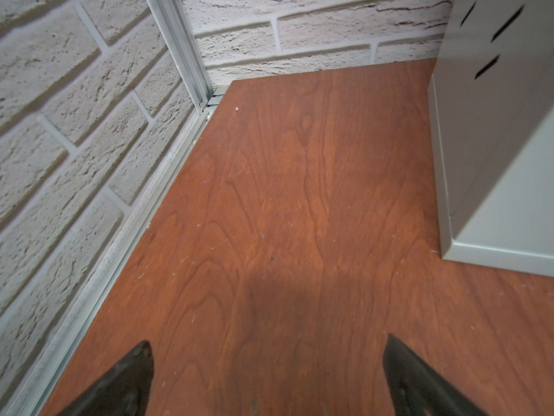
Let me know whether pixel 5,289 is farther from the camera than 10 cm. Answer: Yep
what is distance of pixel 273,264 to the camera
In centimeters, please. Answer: It's about 19.5 cm away.
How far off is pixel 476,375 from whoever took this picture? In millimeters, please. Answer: Its depth is about 131 mm.
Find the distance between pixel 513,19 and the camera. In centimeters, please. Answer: I'd estimate 11.9 cm.
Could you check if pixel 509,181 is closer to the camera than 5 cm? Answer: Nope
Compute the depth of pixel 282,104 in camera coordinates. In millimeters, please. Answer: That's 339 mm.
